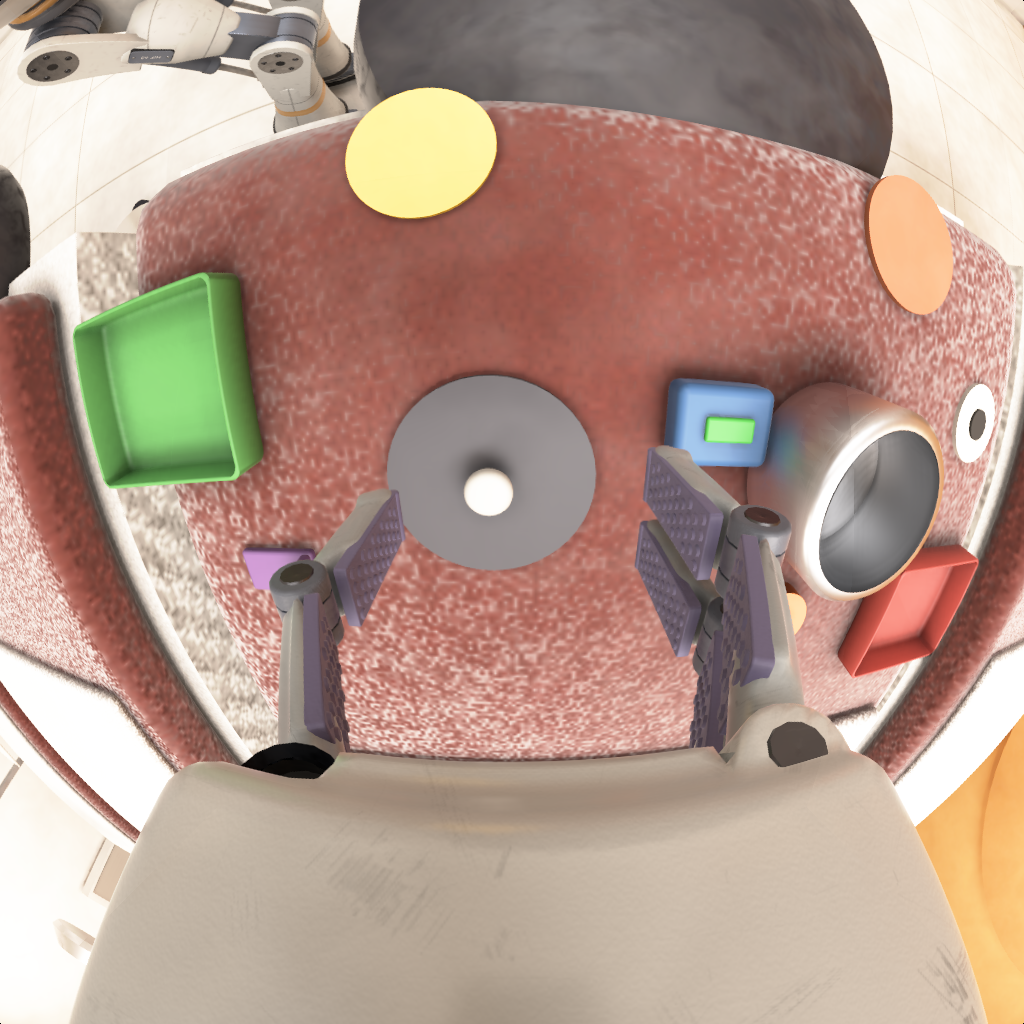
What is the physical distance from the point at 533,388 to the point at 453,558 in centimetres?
11.5

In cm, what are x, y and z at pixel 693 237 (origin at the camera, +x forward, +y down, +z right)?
(18.6, -14.6, 9.7)

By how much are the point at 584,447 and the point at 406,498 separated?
10.7 cm

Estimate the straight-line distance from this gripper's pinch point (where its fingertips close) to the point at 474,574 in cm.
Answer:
15.6

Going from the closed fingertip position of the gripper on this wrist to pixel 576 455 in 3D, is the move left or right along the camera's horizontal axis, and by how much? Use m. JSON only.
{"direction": "right", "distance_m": 0.033}

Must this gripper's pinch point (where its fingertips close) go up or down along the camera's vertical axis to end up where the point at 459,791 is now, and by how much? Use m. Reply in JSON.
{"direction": "down", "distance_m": 0.022}

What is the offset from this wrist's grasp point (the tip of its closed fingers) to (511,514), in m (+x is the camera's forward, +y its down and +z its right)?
(0.125, -0.004, -0.003)

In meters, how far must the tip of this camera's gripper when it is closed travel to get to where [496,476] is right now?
0.097

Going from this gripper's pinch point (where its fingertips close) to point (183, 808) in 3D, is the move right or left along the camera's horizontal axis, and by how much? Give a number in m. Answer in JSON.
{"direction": "left", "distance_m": 0.035}

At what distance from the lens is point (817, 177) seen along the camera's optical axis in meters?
0.160

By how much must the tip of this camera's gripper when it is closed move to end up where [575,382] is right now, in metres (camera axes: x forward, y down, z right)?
(0.095, -0.075, 0.031)

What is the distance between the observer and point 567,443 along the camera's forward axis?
0.772 ft

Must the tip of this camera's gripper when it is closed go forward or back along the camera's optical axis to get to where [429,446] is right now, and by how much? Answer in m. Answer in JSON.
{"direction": "forward", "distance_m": 0.106}

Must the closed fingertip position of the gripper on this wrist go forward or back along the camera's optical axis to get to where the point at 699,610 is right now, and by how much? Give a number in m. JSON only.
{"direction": "back", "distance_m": 0.029}

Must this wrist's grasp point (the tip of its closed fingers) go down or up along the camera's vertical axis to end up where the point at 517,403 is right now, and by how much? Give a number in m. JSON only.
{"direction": "up", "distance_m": 0.063}

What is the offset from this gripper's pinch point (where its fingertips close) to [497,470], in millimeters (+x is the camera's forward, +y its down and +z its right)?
(97, -28, -11)

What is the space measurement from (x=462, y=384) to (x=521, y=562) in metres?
0.114

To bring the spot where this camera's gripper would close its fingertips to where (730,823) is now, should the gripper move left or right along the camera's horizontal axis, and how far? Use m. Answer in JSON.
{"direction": "right", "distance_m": 0.016}

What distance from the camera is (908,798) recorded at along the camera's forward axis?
560 mm

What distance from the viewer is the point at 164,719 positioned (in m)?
0.444
